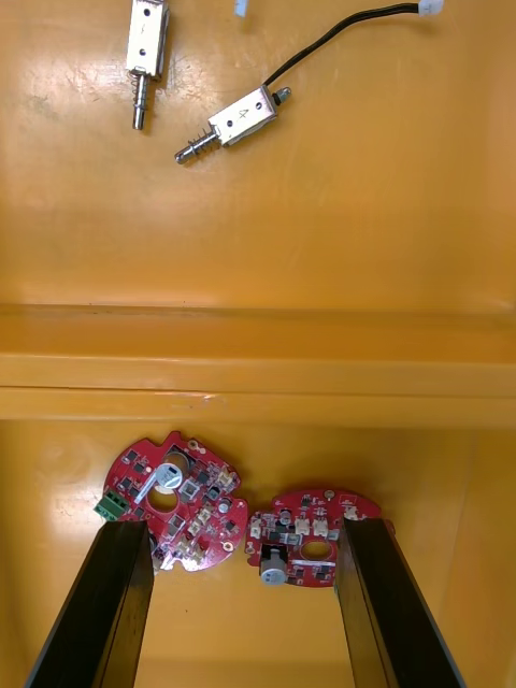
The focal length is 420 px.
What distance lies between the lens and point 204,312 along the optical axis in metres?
0.229

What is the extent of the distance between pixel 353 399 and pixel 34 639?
0.310 m

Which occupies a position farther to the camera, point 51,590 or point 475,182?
point 51,590

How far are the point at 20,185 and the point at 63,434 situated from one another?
0.144 m

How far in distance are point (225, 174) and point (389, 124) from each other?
8.3 centimetres

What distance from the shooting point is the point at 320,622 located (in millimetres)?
296

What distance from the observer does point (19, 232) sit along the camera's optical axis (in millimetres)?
222

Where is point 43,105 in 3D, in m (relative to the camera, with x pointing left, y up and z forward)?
(0.099, 0.111, 0.204)

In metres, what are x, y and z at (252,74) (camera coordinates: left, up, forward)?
(-0.002, 0.122, 0.198)

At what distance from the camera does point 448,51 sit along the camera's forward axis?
19.3 centimetres

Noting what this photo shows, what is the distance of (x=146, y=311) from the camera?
22.8 cm

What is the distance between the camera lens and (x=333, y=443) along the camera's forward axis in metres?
0.252

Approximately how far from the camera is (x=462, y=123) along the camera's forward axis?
20.2 centimetres

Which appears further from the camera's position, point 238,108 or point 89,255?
point 89,255

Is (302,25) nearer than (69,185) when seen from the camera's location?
Yes

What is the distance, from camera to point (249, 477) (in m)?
0.260

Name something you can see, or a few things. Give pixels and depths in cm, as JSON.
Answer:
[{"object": "yellow bin", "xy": [258, 366], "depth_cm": 17.2}]

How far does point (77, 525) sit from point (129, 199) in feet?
0.688
